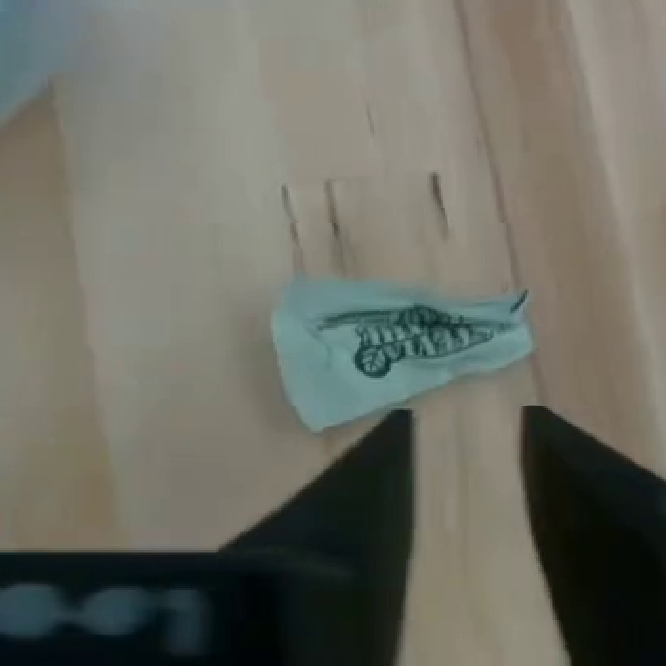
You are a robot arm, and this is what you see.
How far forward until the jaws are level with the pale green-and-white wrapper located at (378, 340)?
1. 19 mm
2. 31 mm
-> 2.
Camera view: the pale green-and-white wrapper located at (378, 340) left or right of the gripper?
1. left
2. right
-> 1.
